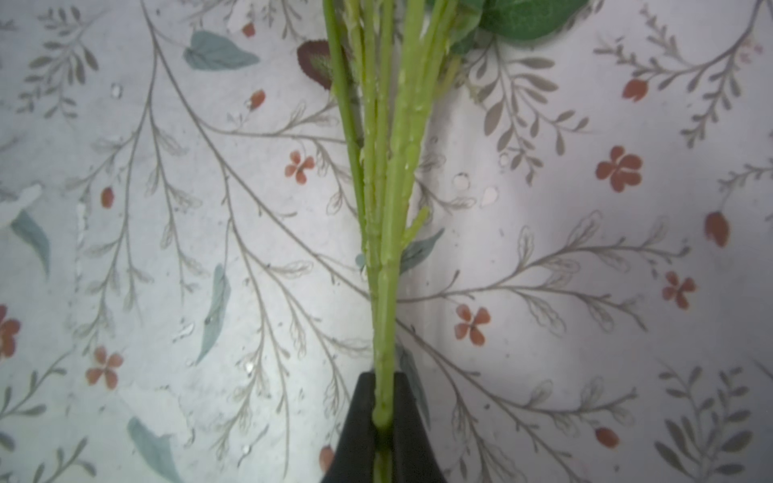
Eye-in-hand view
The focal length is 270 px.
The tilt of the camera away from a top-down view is 5 degrees.
